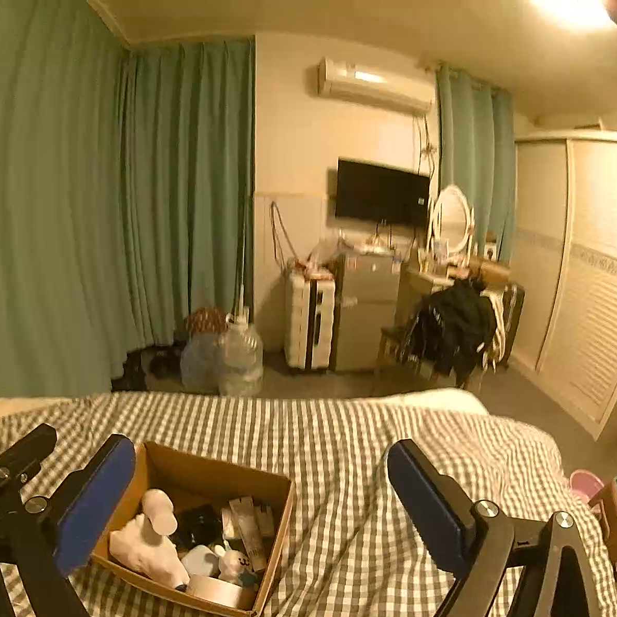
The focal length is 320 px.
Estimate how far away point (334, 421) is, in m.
0.579
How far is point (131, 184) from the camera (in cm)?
191.3
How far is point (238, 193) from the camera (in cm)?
211.6
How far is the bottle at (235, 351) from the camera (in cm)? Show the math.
Physical size ≈ 23.2 cm
Opposite edges: (221, 351), (262, 353)
Apparent size = √((262 - 221)² + (353 - 351)²) = 41 px
Depth = focal length × physical size / apparent size = 320 × 23.2 / 41 = 181.1 cm
